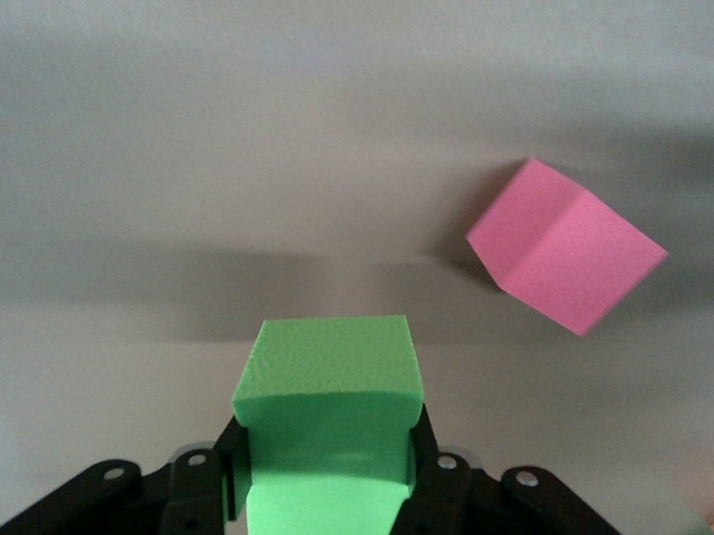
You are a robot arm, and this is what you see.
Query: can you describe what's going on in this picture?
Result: a black gripper is at the bottom of the view with a green foam-looking block between its fingers. a pink block sits off to the right on a plain greyish surface. soft shadows stretch across the surface.
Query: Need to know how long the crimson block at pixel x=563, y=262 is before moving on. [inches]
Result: 3.3 inches.
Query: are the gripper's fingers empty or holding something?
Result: they're holding something between them.
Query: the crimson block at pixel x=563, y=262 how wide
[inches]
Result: 2.3 inches.
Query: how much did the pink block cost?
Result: can't tell from the photo
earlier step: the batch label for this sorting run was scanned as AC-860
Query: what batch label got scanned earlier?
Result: it was AC-860
